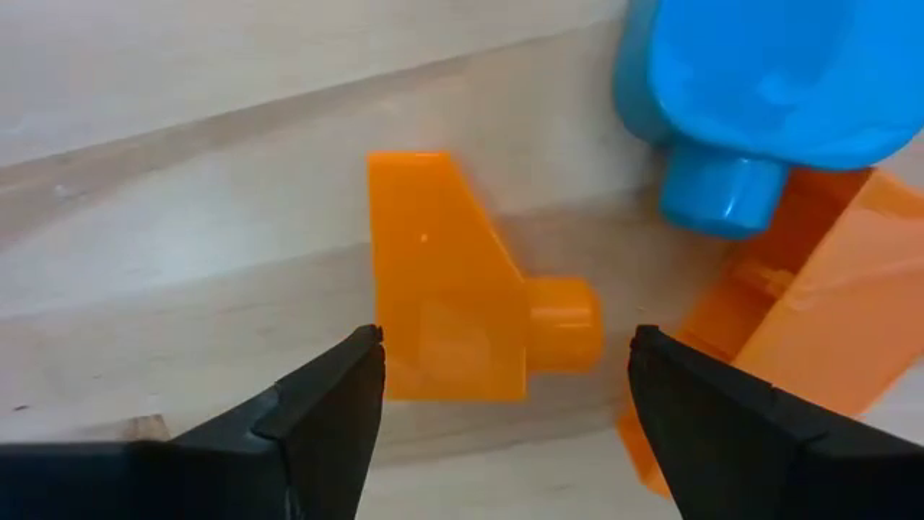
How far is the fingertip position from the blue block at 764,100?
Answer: 7.7 centimetres.
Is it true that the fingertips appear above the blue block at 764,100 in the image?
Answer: No.
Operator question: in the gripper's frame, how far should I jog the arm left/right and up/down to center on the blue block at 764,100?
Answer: Right 5.4 centimetres, up 5.5 centimetres.
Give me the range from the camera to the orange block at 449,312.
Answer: 11.4 centimetres.
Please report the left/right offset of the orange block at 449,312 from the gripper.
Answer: Left 1.4 centimetres.
